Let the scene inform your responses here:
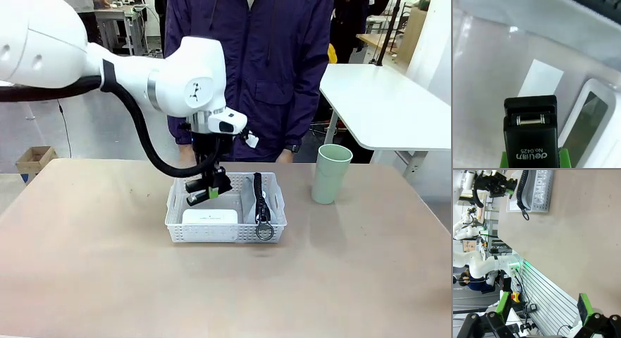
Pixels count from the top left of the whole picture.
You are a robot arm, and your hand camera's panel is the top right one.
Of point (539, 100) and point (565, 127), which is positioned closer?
point (539, 100)

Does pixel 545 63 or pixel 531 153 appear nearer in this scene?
pixel 531 153

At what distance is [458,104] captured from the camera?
0.218 m

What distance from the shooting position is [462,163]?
0.239 m

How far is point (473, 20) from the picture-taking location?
19.8 cm

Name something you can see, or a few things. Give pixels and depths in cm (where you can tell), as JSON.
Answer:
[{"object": "pouch", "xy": [565, 19]}, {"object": "box", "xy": [610, 133], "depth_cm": 17.4}, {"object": "stapler", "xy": [531, 140], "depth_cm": 10.8}]

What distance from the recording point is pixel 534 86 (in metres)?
0.225

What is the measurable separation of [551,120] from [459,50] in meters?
0.137

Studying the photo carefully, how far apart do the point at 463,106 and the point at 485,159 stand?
0.247 ft

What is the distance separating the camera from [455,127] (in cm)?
22.4

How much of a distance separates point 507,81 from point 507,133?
0.382 ft

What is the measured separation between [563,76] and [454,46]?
0.122m

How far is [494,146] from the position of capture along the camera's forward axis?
23.8 centimetres

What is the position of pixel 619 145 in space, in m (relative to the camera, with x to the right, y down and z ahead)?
(0.080, 0.057, 0.181)

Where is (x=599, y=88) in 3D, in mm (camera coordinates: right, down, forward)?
(64, 3, 204)

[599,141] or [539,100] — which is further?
[599,141]

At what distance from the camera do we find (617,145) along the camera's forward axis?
0.180 metres

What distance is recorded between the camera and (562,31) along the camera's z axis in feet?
0.572
